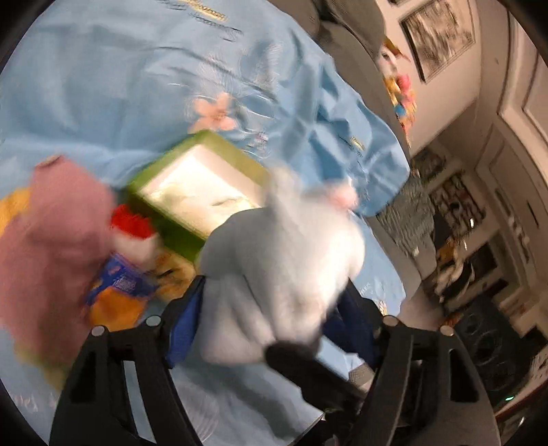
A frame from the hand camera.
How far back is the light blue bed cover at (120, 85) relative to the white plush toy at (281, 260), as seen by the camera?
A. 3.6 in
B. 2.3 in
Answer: A
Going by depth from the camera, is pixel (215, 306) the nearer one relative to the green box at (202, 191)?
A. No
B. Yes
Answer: B
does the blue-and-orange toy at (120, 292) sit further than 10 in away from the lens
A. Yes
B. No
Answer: B
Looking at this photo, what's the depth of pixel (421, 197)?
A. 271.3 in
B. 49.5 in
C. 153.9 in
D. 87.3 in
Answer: B
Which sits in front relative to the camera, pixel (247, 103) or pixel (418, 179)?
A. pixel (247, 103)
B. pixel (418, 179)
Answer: A
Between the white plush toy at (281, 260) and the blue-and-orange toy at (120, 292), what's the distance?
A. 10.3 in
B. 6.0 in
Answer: B
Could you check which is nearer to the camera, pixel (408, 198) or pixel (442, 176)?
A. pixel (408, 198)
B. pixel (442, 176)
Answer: A
